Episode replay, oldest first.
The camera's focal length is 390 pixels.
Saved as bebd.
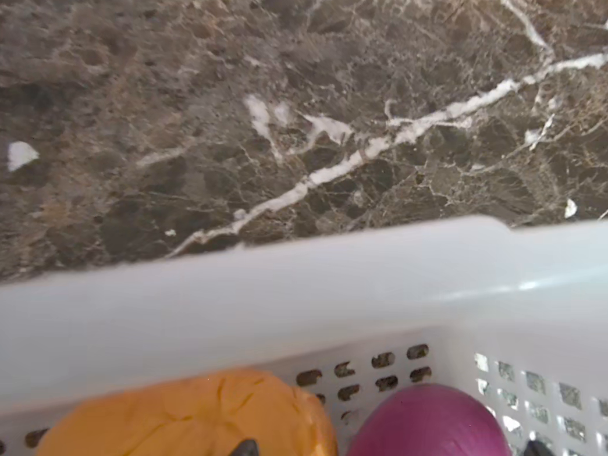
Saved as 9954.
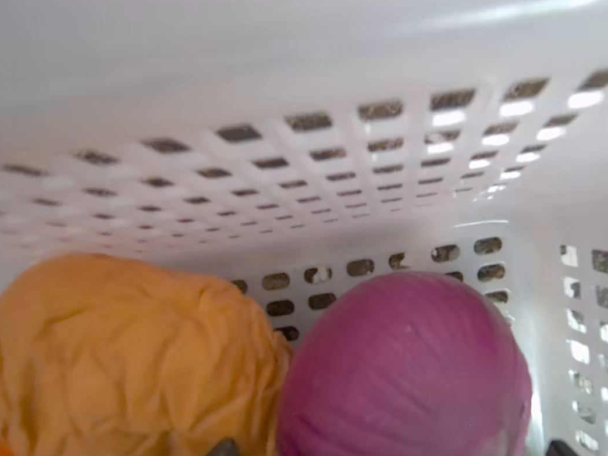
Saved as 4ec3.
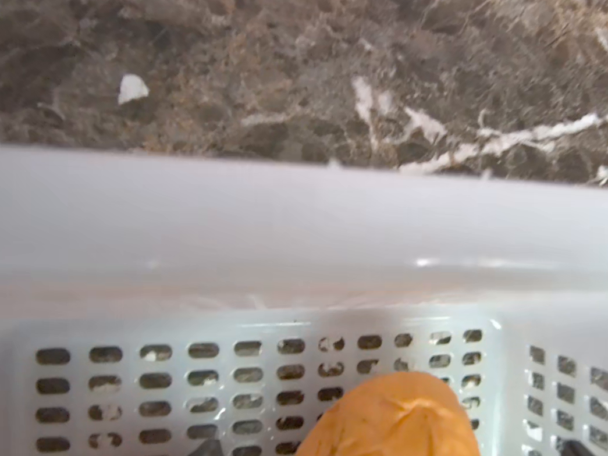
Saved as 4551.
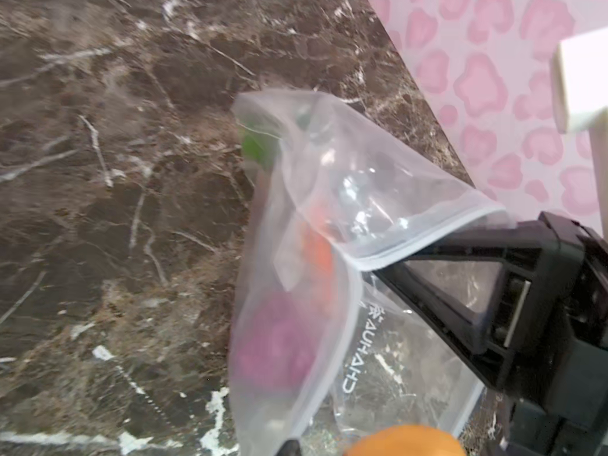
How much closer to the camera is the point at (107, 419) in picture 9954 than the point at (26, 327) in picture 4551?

17.8 cm

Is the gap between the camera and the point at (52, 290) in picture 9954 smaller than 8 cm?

no

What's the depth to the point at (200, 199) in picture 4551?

35.3 cm

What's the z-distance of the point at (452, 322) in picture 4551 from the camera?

16.2 cm

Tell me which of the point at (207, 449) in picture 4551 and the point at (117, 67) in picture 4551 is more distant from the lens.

the point at (117, 67) in picture 4551

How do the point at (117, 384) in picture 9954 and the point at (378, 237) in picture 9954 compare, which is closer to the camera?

the point at (117, 384) in picture 9954

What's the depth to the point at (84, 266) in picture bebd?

16.8 cm

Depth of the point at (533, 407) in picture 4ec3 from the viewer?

14.8 cm

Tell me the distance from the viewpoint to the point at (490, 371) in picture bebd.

14.3 cm

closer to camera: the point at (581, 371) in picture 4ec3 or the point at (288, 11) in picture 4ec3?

the point at (581, 371) in picture 4ec3

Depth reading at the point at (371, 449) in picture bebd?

11.5 cm

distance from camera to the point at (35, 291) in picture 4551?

28.7 cm

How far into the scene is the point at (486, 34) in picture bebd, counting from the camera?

17.1 cm

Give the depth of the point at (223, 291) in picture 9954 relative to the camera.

11.1 cm

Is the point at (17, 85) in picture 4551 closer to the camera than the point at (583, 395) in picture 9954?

no

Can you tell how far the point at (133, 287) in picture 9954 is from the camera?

10.9 cm

